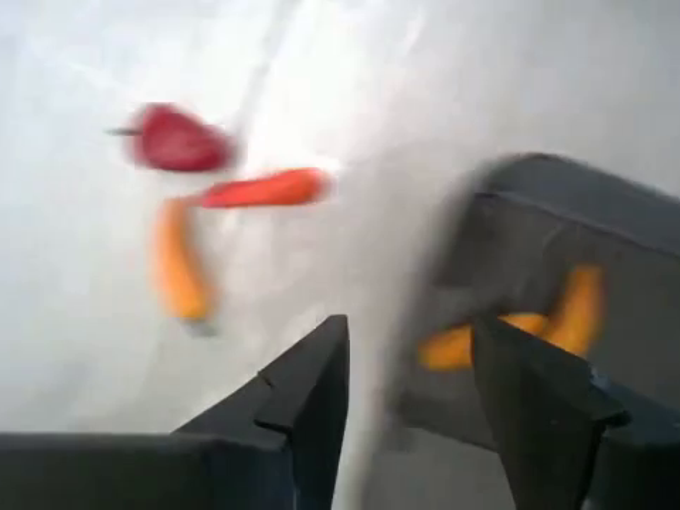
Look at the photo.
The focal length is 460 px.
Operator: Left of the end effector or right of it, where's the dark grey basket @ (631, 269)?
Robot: Right
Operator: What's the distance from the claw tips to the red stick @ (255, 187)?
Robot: 0.119 m
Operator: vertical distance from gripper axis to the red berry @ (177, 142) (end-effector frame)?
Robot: Up by 0.036 m
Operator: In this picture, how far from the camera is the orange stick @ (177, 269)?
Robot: 0.212 m
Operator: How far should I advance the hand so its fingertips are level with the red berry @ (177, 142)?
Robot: 0.098 m
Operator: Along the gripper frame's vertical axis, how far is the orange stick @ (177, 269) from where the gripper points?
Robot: Down by 0.021 m
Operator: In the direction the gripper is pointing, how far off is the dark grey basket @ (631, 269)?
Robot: 0.106 m
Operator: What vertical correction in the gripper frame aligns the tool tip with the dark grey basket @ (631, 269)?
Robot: Down by 0.023 m
